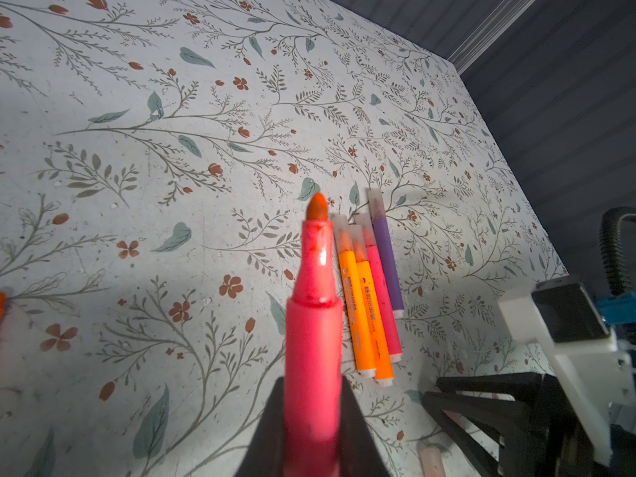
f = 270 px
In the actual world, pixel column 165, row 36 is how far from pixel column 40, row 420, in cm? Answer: 29
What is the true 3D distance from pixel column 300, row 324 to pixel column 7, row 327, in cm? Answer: 16
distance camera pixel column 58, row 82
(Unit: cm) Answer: 18
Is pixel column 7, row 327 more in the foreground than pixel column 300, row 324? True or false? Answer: False.
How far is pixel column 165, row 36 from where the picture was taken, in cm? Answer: 25
